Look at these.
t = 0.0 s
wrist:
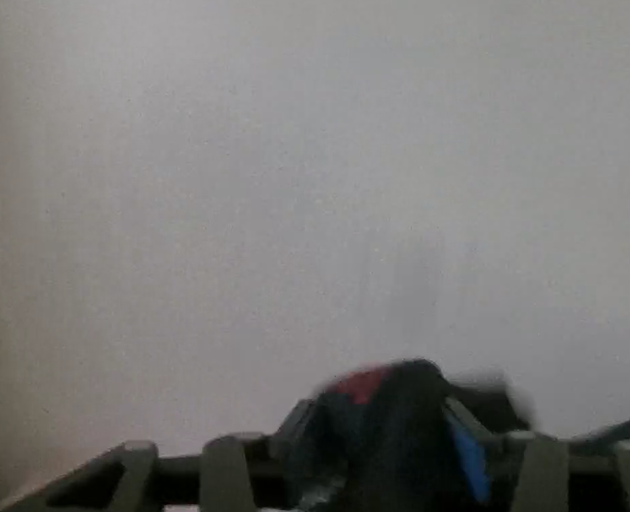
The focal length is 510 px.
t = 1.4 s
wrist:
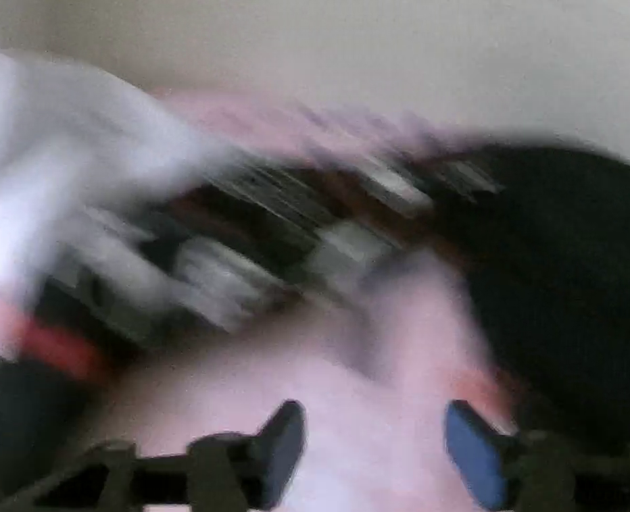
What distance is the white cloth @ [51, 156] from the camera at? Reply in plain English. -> Roughly 21.9 centimeters from the viewpoint.
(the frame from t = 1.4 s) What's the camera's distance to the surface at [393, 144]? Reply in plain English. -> 45.3 centimeters.
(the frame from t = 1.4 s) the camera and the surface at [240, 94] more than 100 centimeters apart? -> no
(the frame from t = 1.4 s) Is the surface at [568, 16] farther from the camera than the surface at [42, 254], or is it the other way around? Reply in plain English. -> The surface at [568, 16] is more distant.
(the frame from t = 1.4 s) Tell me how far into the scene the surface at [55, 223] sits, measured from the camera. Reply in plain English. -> The surface at [55, 223] sits about 20.4 centimeters away.
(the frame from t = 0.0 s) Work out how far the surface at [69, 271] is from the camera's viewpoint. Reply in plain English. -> Around 38.2 centimeters.
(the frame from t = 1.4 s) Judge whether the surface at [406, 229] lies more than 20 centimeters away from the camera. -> yes
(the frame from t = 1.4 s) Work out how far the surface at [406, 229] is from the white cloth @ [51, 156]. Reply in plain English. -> I'd say 22.0 centimeters.
